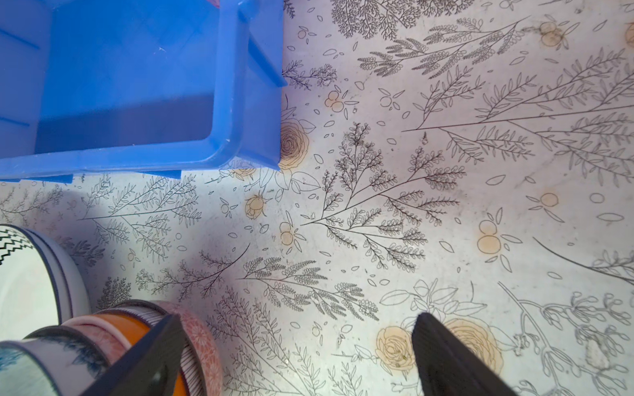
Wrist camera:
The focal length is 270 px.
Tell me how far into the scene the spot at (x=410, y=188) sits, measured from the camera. 199 millimetres.
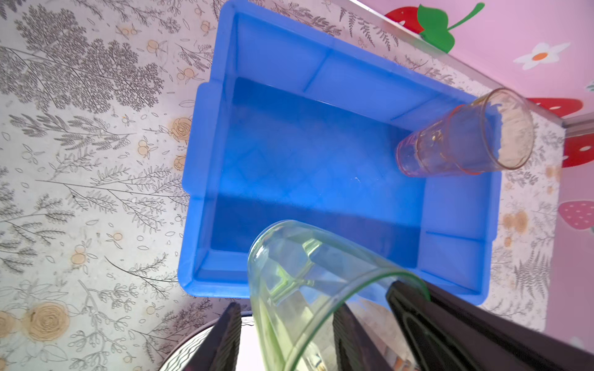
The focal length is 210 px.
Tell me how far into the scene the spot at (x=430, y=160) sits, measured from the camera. 274 millimetres.
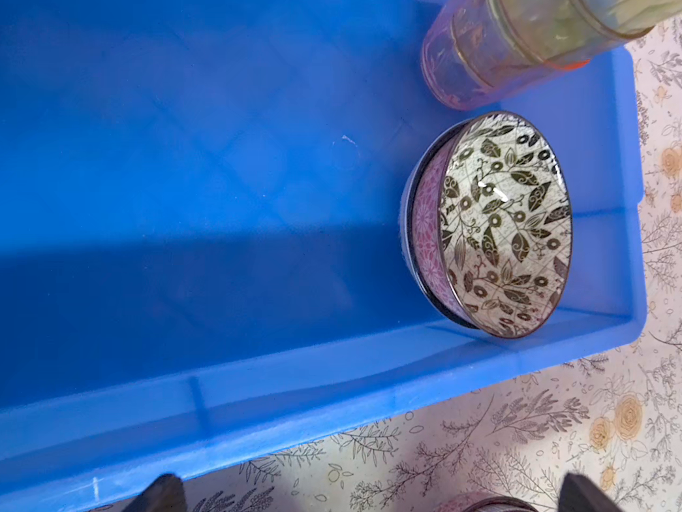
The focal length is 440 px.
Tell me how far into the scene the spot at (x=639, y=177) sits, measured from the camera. 257 millimetres.
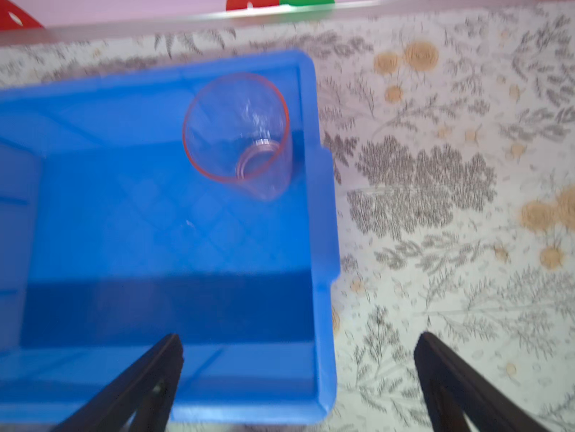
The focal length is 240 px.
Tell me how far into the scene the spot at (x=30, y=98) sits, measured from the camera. 219 millimetres.
